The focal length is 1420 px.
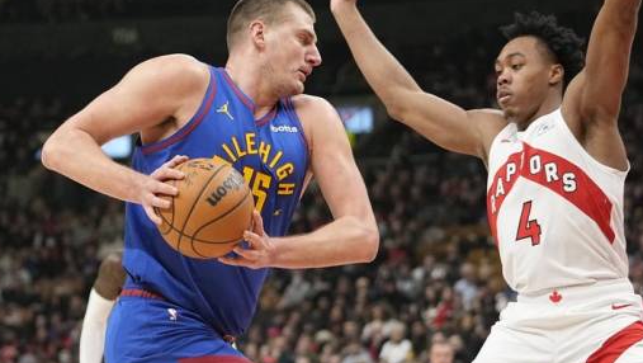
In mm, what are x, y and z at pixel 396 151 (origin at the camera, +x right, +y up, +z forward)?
(1394, 557, 26540)

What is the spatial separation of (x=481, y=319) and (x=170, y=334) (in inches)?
476

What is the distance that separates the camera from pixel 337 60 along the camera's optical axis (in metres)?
32.0

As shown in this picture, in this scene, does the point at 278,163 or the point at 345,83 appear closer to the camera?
the point at 278,163

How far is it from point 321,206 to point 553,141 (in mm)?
18924

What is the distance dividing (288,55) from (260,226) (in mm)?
823

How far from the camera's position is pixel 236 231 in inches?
172

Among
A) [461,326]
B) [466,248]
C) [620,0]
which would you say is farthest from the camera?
[466,248]

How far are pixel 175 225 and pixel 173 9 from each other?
29.3 metres

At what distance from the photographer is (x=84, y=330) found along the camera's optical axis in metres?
8.08

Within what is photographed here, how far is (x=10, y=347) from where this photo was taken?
2119 cm

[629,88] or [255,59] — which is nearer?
[255,59]

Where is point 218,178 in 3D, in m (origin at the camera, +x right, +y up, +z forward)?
(-0.32, 0.01, 4.35)

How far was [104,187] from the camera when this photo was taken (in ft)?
14.6

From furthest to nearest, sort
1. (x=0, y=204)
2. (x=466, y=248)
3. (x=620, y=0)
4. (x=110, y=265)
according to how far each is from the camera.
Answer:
(x=0, y=204) → (x=466, y=248) → (x=110, y=265) → (x=620, y=0)

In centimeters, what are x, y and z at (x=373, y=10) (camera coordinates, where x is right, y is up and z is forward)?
(117, 383, 3189)

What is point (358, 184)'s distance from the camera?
16.5 ft

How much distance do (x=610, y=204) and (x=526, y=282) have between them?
45 cm

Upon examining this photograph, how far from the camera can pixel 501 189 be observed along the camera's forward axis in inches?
233

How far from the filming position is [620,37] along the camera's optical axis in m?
5.47

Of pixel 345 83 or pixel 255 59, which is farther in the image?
pixel 345 83

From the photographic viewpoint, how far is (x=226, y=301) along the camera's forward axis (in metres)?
4.92

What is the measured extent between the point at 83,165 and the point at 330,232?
85 cm
